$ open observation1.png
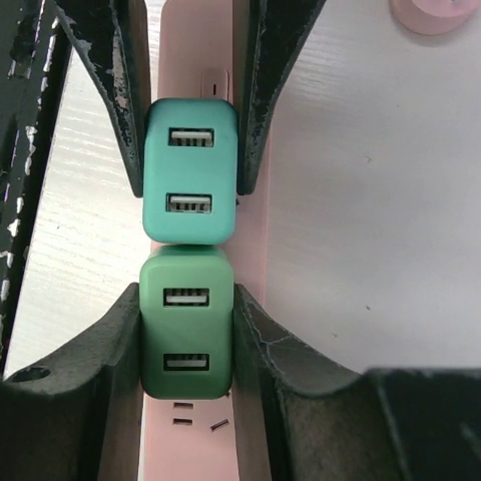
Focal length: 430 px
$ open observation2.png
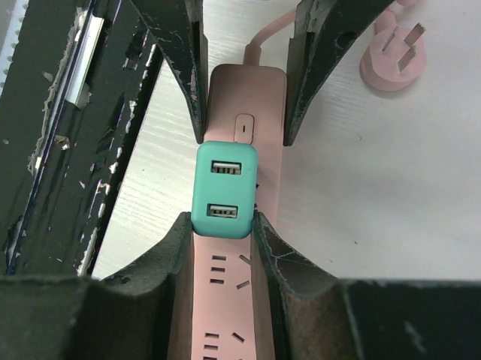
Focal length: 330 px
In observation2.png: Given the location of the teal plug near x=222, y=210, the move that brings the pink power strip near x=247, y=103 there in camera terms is 1.3cm left, 5.5cm down and 4.8cm back.
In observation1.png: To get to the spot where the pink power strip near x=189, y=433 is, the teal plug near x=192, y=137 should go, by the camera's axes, 0.1cm left, 10.0cm down and 4.2cm forward.
